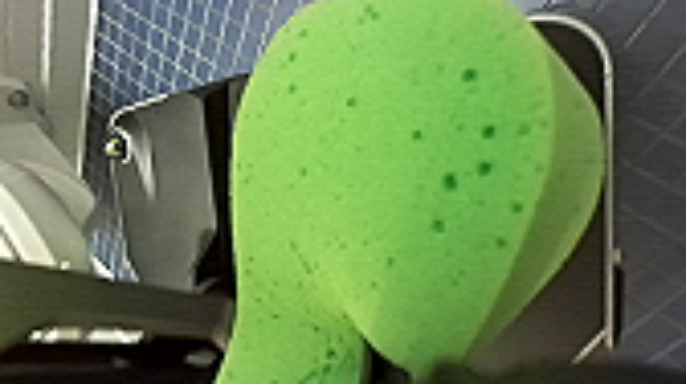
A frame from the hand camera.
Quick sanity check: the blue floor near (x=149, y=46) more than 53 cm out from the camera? Yes.
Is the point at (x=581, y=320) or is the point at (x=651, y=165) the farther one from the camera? The point at (x=651, y=165).
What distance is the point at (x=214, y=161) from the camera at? 48.6 cm.
